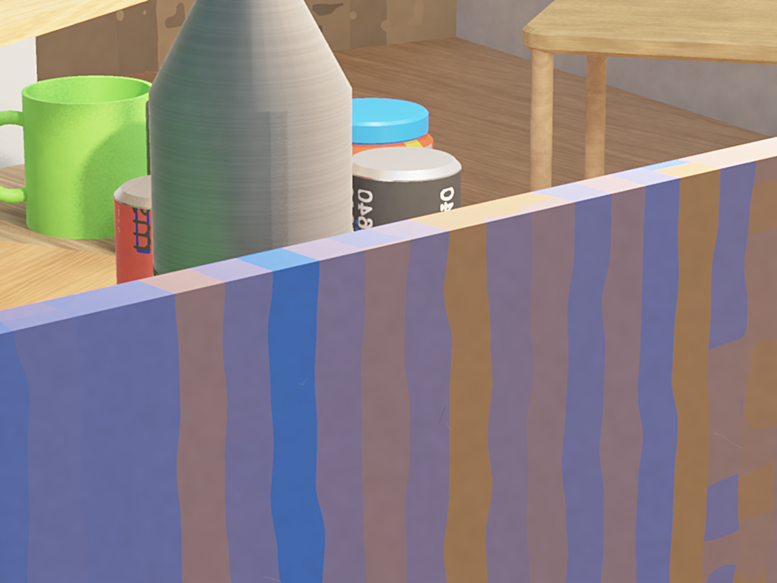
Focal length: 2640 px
**What's the range from the camera to the spot at x=31, y=208 in feet? Digits only.**
6.0

**Need depth of the spot at x=688, y=67 from the camera. Report lengths in feet. Digits only.**
16.3

**Can you see whether the spot at x=342, y=40 or the spot at x=760, y=29 is farther from the camera?**
spot at x=342, y=40

**Would you say the spot at x=52, y=74 sits under 26 feet away from the camera? (Y/N)**
Y

